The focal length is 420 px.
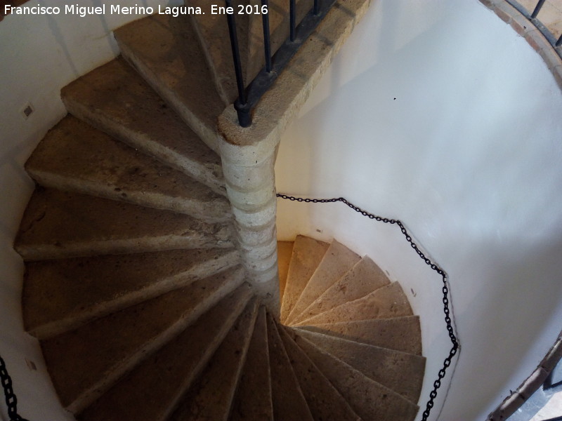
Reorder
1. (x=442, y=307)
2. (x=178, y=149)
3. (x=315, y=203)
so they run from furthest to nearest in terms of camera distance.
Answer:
1. (x=315, y=203)
2. (x=442, y=307)
3. (x=178, y=149)

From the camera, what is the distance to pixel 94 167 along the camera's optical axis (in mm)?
3021

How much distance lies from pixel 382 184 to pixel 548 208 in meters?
2.14

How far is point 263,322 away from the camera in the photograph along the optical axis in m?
3.73

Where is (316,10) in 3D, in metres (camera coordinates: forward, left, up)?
(2.51, -0.21, 1.18)

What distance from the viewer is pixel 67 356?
282cm

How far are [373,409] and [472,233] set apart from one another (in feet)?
6.27

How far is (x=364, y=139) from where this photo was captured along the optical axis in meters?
4.36

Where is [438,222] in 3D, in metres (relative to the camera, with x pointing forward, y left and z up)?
(4.12, -1.53, -0.11)

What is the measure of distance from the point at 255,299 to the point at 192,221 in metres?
0.98

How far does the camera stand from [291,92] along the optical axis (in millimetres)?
2416

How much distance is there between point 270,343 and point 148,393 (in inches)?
50.1

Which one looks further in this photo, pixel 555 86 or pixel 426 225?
pixel 426 225

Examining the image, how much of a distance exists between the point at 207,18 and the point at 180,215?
4.91 ft

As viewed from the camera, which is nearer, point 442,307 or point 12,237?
point 12,237

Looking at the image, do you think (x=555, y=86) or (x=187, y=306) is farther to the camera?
(x=187, y=306)

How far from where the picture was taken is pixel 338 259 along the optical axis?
585 cm

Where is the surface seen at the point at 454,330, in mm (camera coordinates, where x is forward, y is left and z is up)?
(3941, -1610, -1120)

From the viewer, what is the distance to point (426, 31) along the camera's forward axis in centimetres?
320

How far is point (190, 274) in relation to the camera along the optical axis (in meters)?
3.12

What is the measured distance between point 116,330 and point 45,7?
2212 mm

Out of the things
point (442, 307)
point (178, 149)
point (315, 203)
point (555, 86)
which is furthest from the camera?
point (315, 203)

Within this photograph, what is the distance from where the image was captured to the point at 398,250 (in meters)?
5.02
